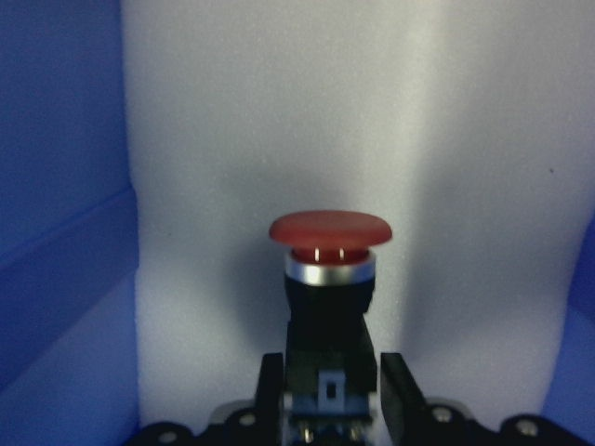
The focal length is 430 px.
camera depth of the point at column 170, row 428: 10.5 cm.
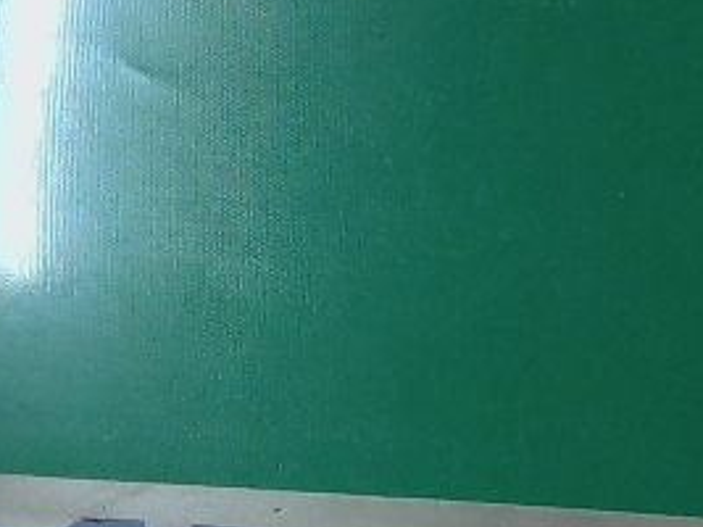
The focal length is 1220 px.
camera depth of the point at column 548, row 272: 30.4 cm.
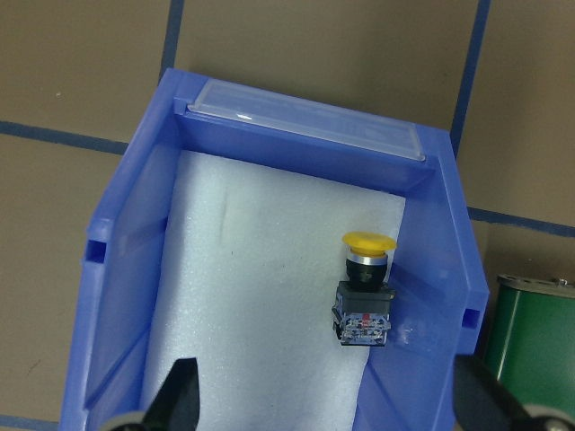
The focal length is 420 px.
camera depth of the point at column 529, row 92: 34.4 cm.
